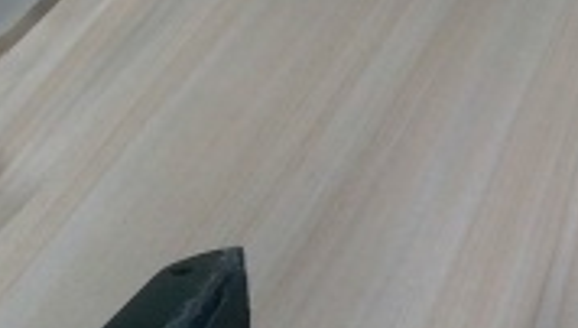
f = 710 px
the spot at pixel 147,186 range from camera (m) = 0.172
point-to-point distance the spot at pixel 43,138–the spot at pixel 576,267 (m) = 0.129
depth reading for the spot at pixel 339,128 (m) = 0.180
the spot at pixel 573,144 depth from viewpoint (m) = 0.173
depth at the spot at pixel 563,209 (m) = 0.161
the spot at pixel 147,186 ↔ the spot at pixel 573,144 distance (m) = 0.105
measured depth of the spot at pixel 576,267 (m) = 0.151
viewer distance to the spot at pixel 43,138 (m) = 0.182
